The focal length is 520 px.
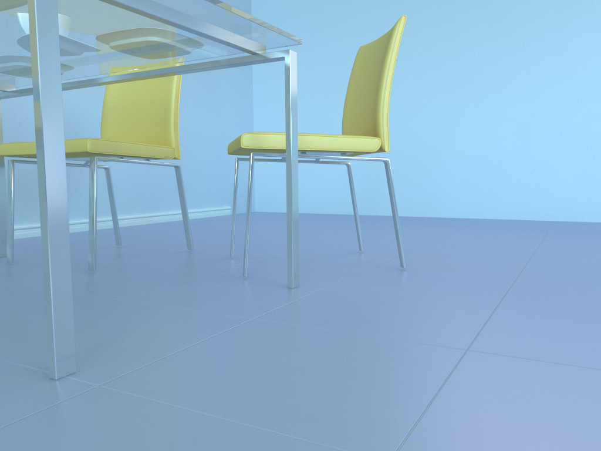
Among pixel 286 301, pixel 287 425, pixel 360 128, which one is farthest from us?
pixel 360 128

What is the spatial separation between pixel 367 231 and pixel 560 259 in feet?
3.32

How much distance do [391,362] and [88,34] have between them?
94 cm

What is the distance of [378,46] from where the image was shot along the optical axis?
157 cm

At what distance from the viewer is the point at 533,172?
3.00 meters

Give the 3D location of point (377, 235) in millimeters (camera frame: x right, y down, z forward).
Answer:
(345, 44, 2347)

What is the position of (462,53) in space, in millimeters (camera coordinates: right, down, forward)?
(983, -1040, 3153)

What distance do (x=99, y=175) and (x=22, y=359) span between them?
7.09 feet

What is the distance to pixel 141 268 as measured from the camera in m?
1.54

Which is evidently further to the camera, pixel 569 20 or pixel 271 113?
pixel 271 113

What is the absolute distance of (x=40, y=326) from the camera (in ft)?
3.09

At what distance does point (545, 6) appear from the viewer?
2897 millimetres

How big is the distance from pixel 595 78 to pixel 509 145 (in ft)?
1.79

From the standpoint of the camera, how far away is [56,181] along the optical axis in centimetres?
68

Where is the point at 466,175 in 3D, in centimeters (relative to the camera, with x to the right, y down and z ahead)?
(102, -30, 320)

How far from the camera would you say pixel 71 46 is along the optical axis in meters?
1.23

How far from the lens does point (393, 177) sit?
3454 mm

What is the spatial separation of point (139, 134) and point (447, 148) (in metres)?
2.04

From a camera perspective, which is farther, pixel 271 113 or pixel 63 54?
pixel 271 113

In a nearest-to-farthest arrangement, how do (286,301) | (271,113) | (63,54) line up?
(286,301)
(63,54)
(271,113)

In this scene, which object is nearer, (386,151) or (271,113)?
(386,151)

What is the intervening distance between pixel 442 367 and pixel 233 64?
88 cm

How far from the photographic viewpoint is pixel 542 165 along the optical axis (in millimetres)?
2973
